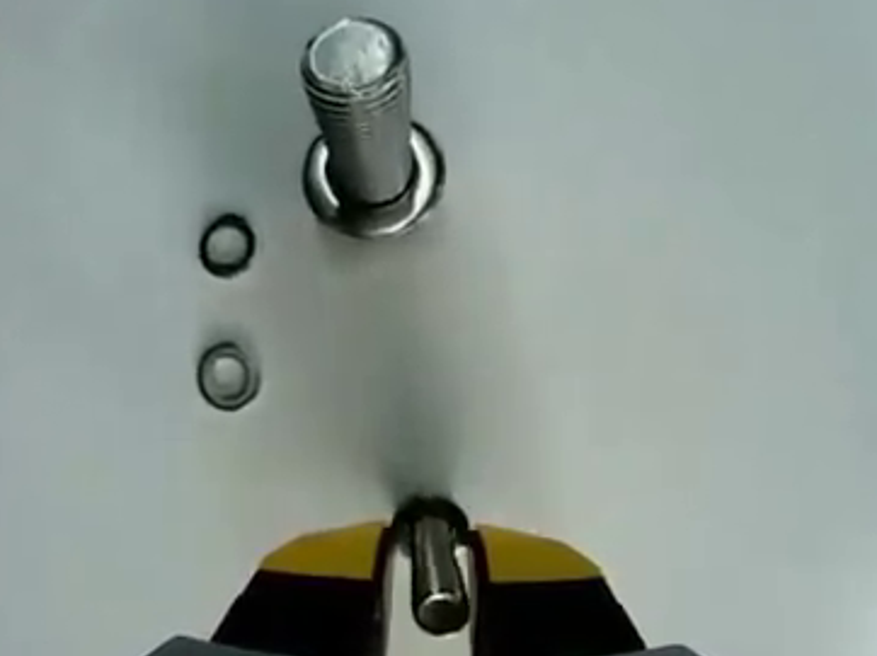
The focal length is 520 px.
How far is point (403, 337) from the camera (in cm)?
13.8
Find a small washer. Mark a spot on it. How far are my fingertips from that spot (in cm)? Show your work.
Where the fingertips would meet: pixel (423, 543), depth ≈ 12.5 cm
Small washer: pixel (226, 240), depth ≈ 14.2 cm
Ahead = object depth - fingertip depth = 14.2 - 12.5 = 1.7 cm
Right of the fingertips ≈ -5.7 cm
Down from the fingertips ≈ -8.2 cm
Total distance = √(ahead² + right² + down²) = √(1.7² + (-5.7)² + (-8.2)²) = 10.1 cm
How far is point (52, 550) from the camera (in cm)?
12.8
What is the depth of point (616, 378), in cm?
13.6
